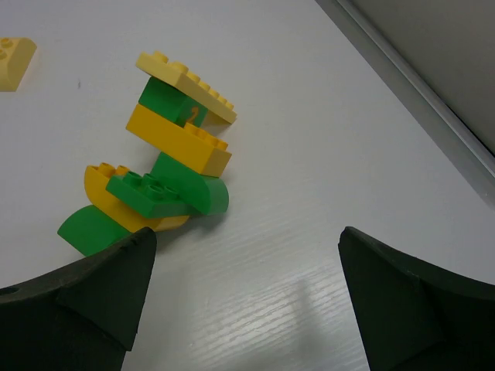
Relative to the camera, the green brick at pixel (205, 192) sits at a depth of 7.4 inches.
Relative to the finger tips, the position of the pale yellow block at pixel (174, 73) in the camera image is higher.
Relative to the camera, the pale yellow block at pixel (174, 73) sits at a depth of 7.1 inches.
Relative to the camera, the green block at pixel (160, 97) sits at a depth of 7.8 inches.
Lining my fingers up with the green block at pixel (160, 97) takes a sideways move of 2.2 inches left.
